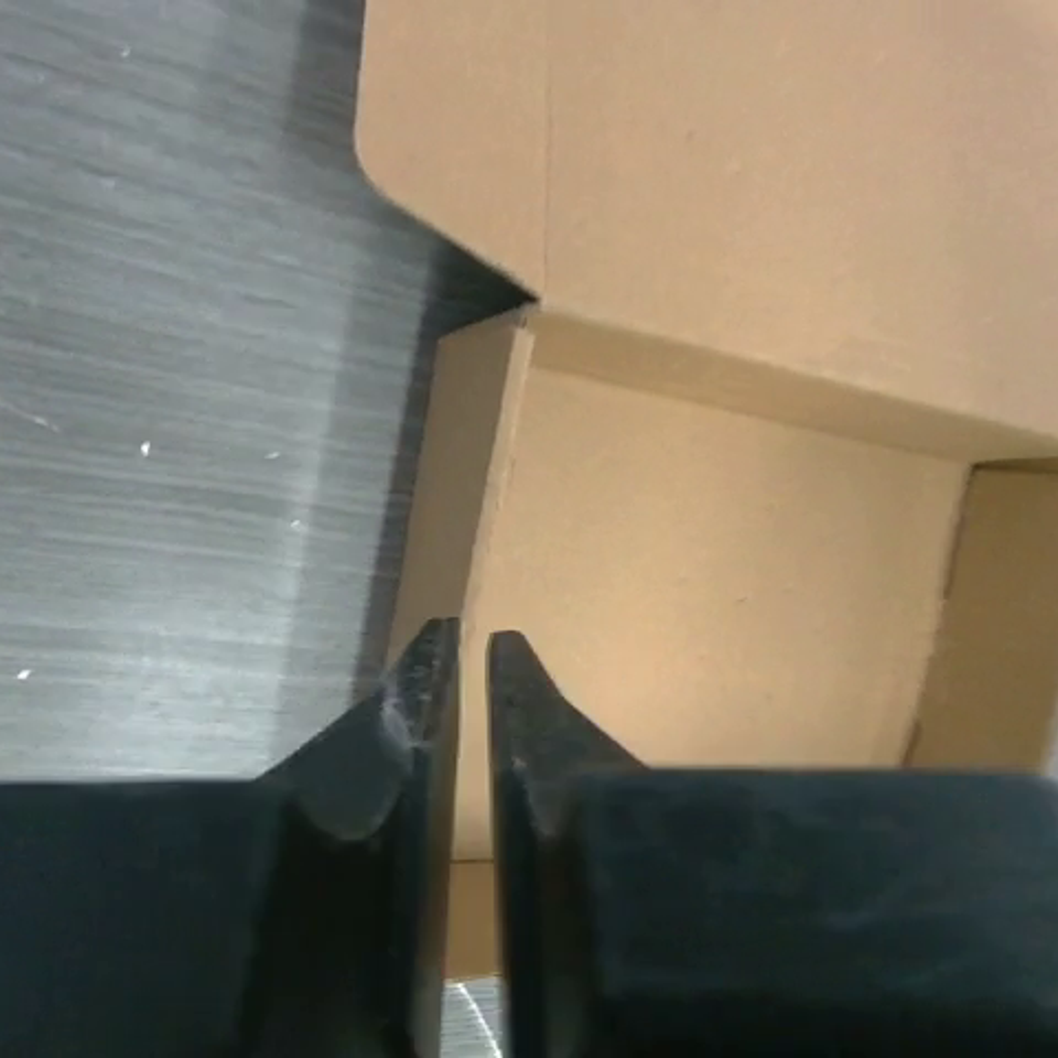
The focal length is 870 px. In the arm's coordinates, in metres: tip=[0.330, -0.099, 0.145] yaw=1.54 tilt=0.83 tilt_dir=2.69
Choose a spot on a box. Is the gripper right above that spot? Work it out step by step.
Box: at (772, 472)
Going straight down, the gripper lands at: (295, 530)
Error right in the image ≈ 0.188 m
Error up in the image ≈ 0.015 m
Image right, in the arm's axes = (cos(yaw), sin(yaw)) = (cos(1.54), sin(1.54)) = (0.031, 1.000)
Image up, in the arm's axes = (-sin(yaw), cos(yaw)) = (-1.000, 0.031)
Move = error right * image right + error up * image up = 0.188 * (0.031, 1.000) + 0.015 * (-1.000, 0.031) = (-0.009, 0.188) m
Goal = tip + move = (0.330, -0.099) + (-0.009, 0.188) = (0.321, 0.089) m
Distance to move = sqrt((-0.009)^2 + 0.188^2) = 0.188 m
Lined up (within 0.02 m)? 0.188 >= 0.02, so no
